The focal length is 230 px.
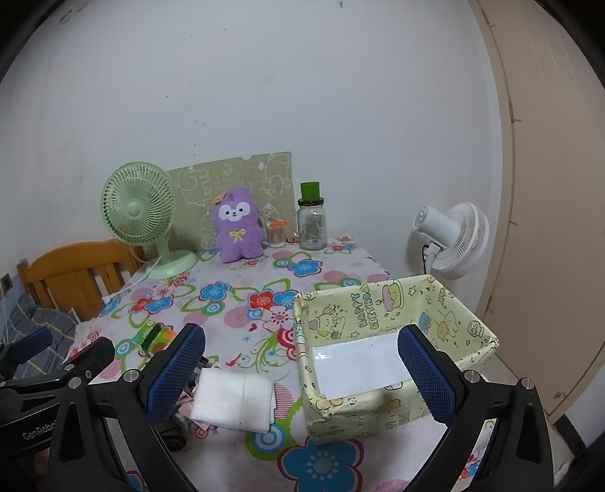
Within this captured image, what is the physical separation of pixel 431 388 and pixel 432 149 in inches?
36.82

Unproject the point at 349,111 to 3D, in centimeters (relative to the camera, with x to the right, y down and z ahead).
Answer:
(16.1, -48.3, 64.2)

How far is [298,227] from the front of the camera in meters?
0.644

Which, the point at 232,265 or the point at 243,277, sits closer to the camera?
the point at 243,277

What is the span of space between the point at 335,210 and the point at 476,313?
1115 mm

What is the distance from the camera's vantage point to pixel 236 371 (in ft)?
0.936

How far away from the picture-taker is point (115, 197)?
1.368 ft

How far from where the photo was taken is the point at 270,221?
692 millimetres

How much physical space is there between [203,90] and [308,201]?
0.497 m

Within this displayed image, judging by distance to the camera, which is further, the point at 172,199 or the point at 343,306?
the point at 172,199

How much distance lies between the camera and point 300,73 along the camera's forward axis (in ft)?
1.860

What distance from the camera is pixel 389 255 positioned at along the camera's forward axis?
87.1 cm

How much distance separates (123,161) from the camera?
0.564 meters

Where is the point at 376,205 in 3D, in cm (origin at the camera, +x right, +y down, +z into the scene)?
(26.7, -19.1, 78.3)

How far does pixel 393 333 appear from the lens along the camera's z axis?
30.9 centimetres

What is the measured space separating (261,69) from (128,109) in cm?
46.4

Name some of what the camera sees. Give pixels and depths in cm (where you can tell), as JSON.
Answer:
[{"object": "folded white cloth", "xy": [235, 400], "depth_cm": 21.1}, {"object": "yellow paper-covered box", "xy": [393, 333]}, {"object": "beige door", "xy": [548, 189]}]

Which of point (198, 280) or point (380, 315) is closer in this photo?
point (380, 315)
